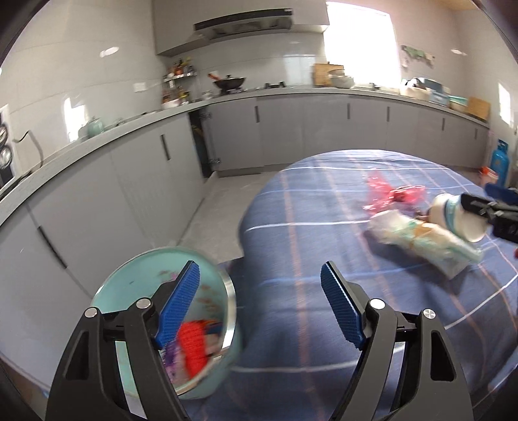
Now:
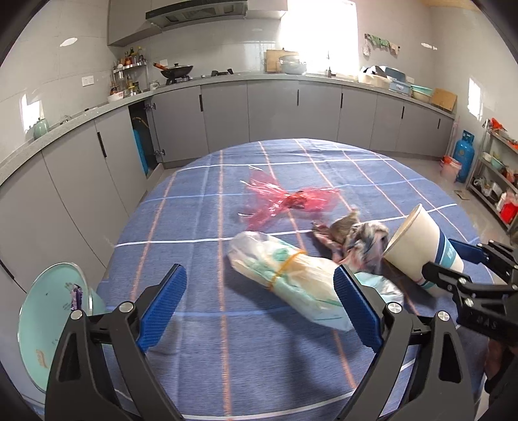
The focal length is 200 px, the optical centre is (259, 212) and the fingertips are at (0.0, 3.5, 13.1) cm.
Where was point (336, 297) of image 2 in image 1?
[453, 243]
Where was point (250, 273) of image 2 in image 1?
[395, 237]
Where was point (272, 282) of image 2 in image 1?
[412, 241]
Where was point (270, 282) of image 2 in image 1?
[411, 242]
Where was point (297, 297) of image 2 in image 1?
[430, 247]
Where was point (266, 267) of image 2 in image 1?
[405, 233]
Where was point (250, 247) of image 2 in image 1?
[390, 221]
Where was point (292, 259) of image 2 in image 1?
[421, 226]
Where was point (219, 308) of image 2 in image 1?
[374, 268]
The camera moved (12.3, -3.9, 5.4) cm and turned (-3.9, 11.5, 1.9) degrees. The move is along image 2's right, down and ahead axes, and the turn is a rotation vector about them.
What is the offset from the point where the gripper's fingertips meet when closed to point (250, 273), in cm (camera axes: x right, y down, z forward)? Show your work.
Match in image 1: (395, 237)
Lens distortion: too large to triangulate
Depth by eye: about 16.5 cm
Right of the camera = (x - centre x) * depth / focal length = (250 - 259) * 16.5 / 200 = -0.7 cm
Down from the camera = (y - centre y) * depth / focal length = (273 - 212) * 16.5 / 200 = 5.0 cm
From the fingertips = (right, down, depth) - fingertips = (-0.7, 5.0, 16.5) - (0.0, 3.5, 13.1) = (-0.7, 1.5, 3.4) cm
Between the fingers? no
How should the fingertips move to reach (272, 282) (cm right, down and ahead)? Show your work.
Match in image 1: (412, 241)
Lens distortion: too large to triangulate
Depth by eye: about 15.2 cm
Right of the camera: about 1.0 cm
Down from the camera: about 5.5 cm
From the fingertips = (right, down, depth) - fingertips = (1.0, 5.5, 15.2) - (0.0, 3.5, 13.1) = (1.0, 2.0, 2.1) cm
Between the fingers? no
